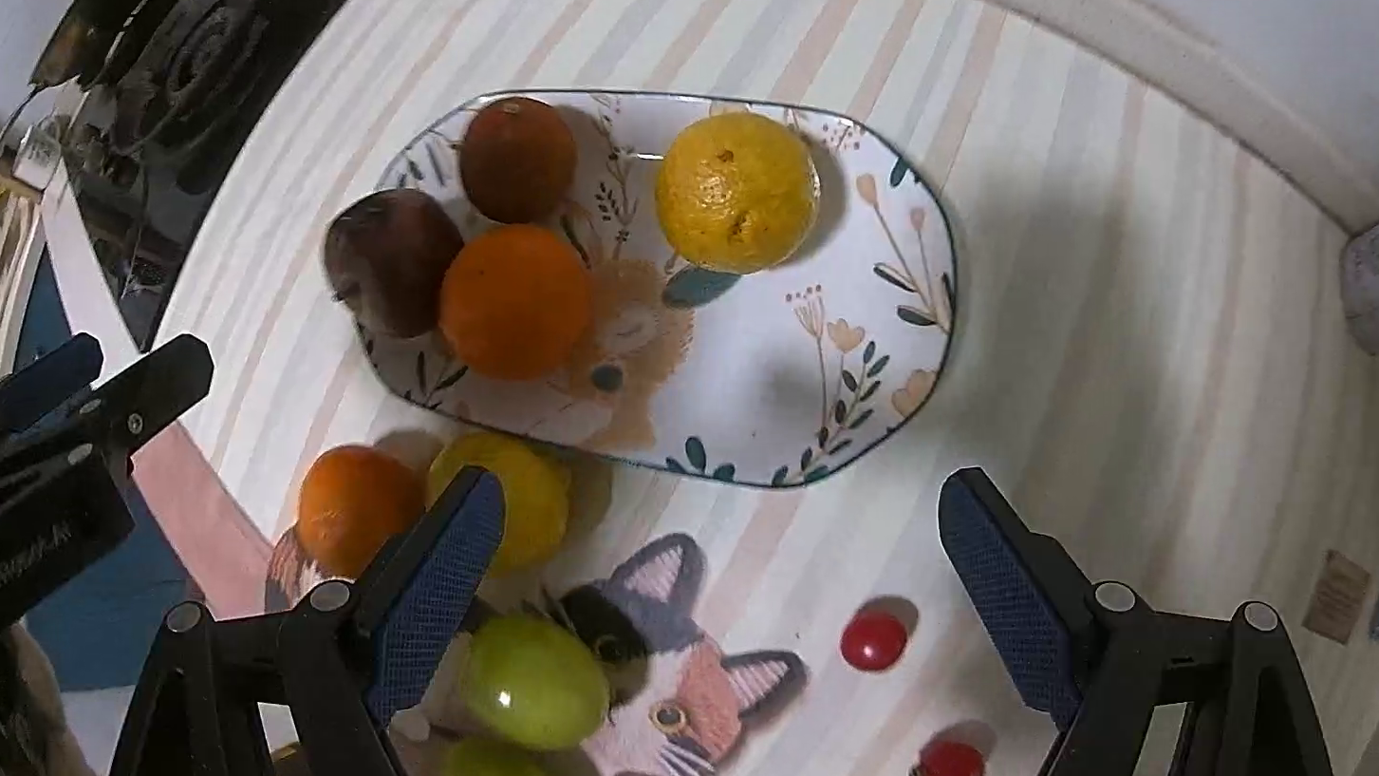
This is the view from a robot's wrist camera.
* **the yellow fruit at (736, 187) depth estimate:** 0.198 metres.
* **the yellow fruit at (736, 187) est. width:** 0.058 metres.
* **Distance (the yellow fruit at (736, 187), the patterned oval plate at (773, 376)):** 0.080 metres.
